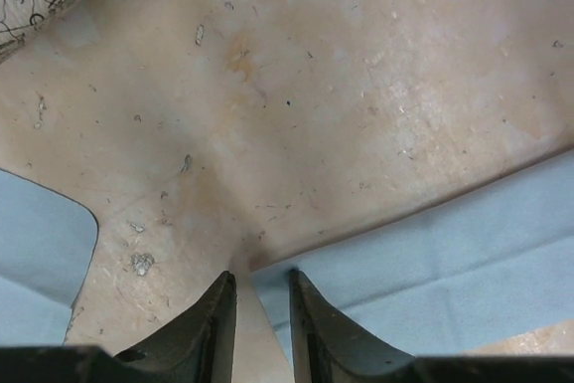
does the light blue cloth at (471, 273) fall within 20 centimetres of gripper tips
yes
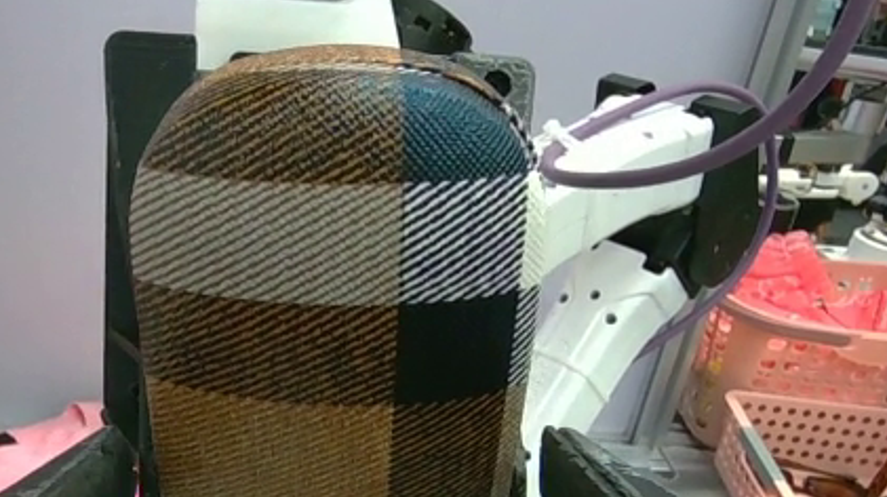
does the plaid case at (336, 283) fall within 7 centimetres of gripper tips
yes
